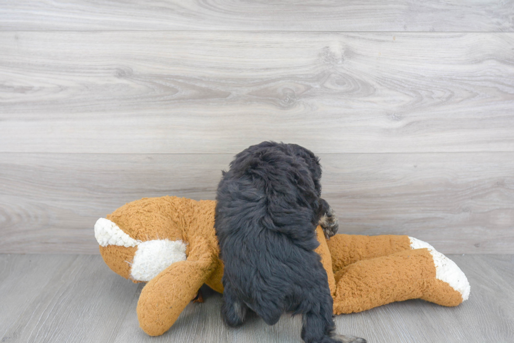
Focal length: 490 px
1. What's the distance from my viewpoint to the brown teddy bear plush at <196, 262> in cm?
about 79.4 centimetres
